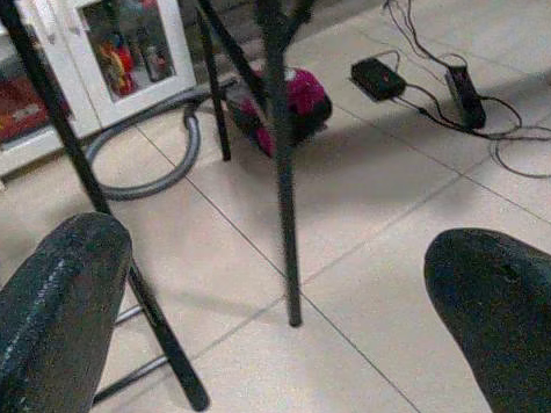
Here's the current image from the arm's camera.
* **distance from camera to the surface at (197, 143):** 130 cm.
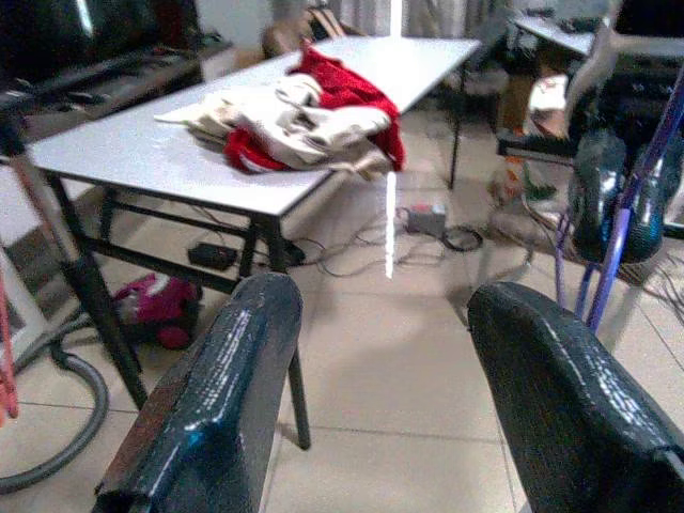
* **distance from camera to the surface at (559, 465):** 7 cm.
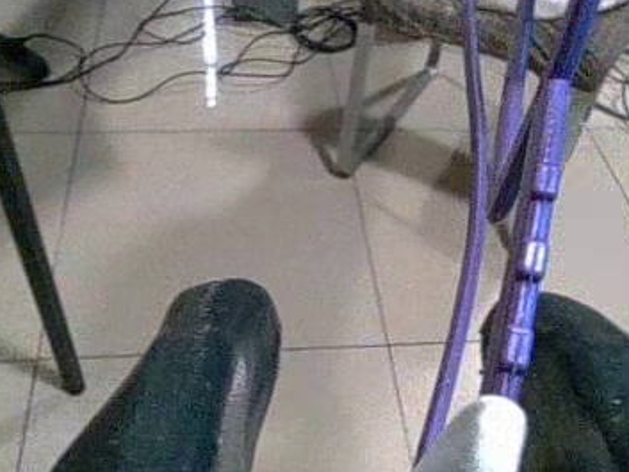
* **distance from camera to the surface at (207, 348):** 8 cm.
